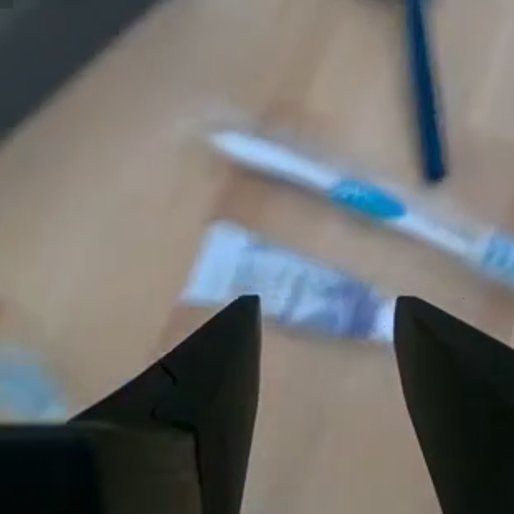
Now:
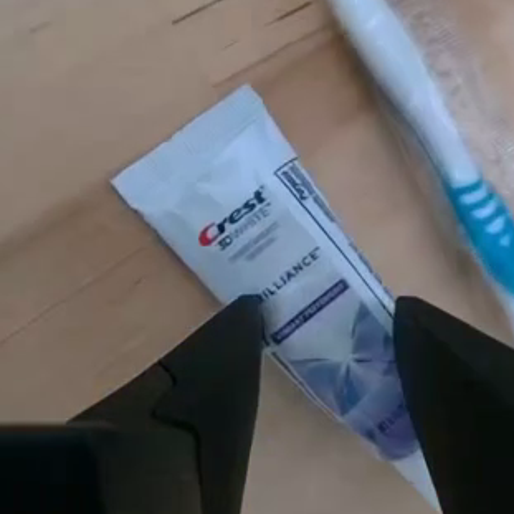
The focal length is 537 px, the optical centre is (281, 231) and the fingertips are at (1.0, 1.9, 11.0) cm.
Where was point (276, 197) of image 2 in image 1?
[253, 258]
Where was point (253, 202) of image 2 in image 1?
[243, 267]
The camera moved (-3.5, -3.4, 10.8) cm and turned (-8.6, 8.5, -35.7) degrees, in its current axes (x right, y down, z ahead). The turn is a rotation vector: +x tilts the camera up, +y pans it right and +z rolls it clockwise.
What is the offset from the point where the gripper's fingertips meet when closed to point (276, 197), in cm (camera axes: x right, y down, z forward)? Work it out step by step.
Same point in image 1: (253, 258)
Lens distortion: small
Without the rotation = (253, 258) rotated by (8.6, -8.5, 35.7) degrees = (190, 135)
Disparity in x = 190 - 276 = -86 px
Pixels from centre = 190 - 281 = -91 px
Depth = (focal length · move right - pixels from centre · move ahead) / disparity = (537 · (-3.5) - (-91) · 10.8) / (-86) = (-1879.5 - (-982.8)) / (-86) = -896.7 / (-86) = 10.4 cm
Right of the camera = (x - centre x) · depth / focal length = (276 - 281) · 10.4 / 537 = -0.1 cm
Down from the camera = (y - centre y) · depth / focal length = (197 - 231) · 10.4 / 537 = -0.7 cm
From the fingertips = (right, down, depth) - fingertips = (-0.1, -0.7, 10.4) - (1.0, 1.9, 11.0) = (-1.1, -2.6, -0.6) cm
Between the fingers? no
